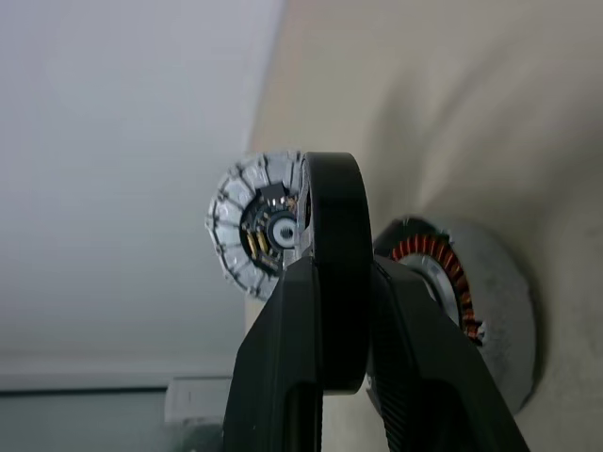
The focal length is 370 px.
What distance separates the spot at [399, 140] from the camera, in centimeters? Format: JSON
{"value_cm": 23.0}
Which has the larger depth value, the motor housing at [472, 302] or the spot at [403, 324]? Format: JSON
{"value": "motor housing at [472, 302]"}
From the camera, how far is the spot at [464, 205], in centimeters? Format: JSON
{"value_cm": 17.1}
